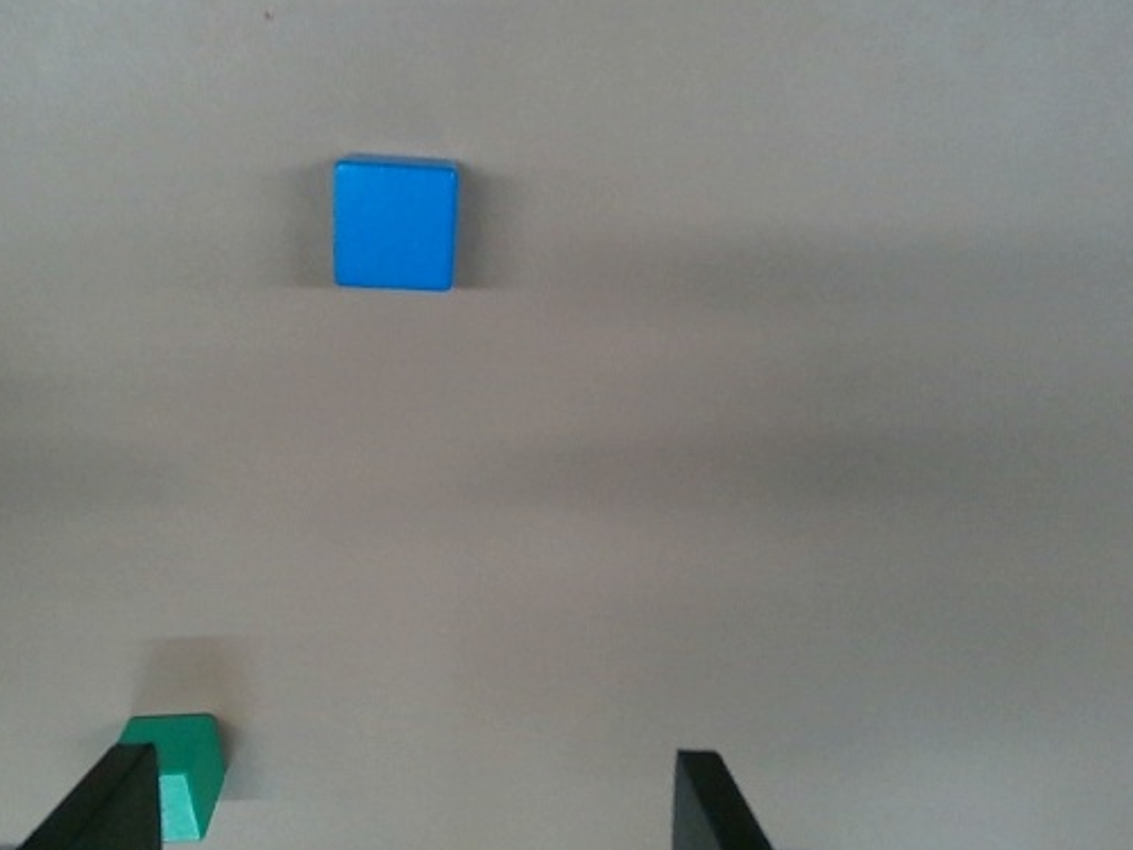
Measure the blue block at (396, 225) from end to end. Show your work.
Actual span ≈ 5.1 cm
Edge pixels: (396, 159), (396, 286)
Span in pixels = 286 - 159 = 127 px
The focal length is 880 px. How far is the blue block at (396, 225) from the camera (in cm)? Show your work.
Distance from the camera = focal length × actual span / span in pixels = 880 × 5.1 / 127 = 35.3 cm
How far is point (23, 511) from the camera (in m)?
0.454
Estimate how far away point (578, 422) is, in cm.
44.4
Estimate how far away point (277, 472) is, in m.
0.450
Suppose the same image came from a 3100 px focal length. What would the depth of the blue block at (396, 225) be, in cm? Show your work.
Distance from the camera = focal length × actual span / span in pixels = 3100 × 5.1 / 127 = 124.5 cm
